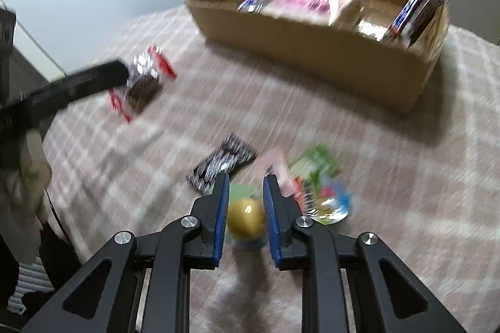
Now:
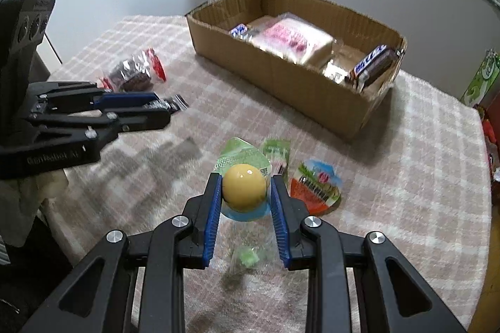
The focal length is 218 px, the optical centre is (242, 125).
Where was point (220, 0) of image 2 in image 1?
out of view
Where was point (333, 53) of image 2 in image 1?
[362, 10]
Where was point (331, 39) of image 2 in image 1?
out of view
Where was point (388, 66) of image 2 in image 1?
[432, 15]
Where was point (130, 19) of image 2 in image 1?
[135, 21]
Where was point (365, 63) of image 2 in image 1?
[405, 15]
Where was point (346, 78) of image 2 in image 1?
[385, 36]
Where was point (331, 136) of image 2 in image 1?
[382, 113]
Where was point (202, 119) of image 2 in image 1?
[221, 115]
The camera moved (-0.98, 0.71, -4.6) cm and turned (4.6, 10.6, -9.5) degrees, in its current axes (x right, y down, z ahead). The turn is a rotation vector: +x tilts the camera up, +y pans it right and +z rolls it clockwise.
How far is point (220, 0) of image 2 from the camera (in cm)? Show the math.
In image 1: out of view, so can't triangulate
Estimated depth: about 29.1 cm
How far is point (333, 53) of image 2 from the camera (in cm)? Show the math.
In image 1: (362, 10)
Lens distortion: too large to triangulate
Estimated depth: about 27.3 cm
